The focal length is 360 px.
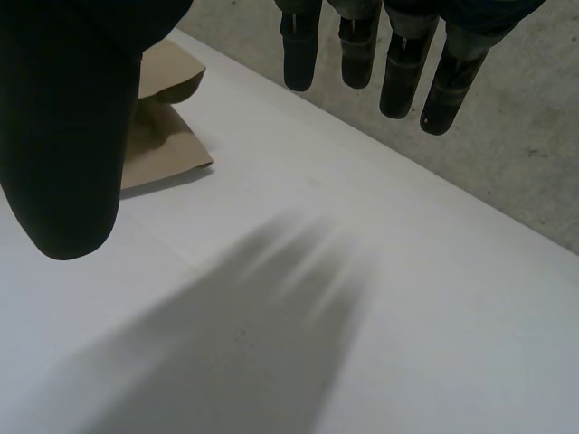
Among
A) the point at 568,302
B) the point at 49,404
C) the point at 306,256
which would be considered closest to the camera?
the point at 49,404

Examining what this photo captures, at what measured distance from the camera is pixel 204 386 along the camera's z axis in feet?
0.816

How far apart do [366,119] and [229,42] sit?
13.24 inches

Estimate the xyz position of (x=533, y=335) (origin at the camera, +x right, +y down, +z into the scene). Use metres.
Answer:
(0.277, 0.137, 0.396)

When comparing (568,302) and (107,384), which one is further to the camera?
(568,302)

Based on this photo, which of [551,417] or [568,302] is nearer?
[551,417]

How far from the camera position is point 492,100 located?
569 millimetres

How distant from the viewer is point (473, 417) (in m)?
0.300

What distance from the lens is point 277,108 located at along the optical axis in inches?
23.55

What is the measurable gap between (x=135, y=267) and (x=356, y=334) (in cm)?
20.3

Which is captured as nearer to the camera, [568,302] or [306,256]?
[306,256]

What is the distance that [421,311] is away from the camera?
0.366m

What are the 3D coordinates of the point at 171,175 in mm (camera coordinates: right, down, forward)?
(-124, -41, 384)

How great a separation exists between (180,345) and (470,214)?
48.2 cm

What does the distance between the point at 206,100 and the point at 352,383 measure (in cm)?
43.6

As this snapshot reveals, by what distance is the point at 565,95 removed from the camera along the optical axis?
52.6cm

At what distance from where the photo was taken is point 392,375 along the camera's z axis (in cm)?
30.1

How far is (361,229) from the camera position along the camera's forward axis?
17.00 inches

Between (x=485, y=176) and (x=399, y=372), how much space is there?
43.7 centimetres

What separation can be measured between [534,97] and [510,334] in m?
0.376

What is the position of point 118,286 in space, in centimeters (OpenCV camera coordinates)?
(-13.5, 5.8, 28.5)

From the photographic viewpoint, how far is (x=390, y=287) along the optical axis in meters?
0.376

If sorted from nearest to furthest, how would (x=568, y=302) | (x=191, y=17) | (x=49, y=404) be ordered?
1. (x=49, y=404)
2. (x=568, y=302)
3. (x=191, y=17)
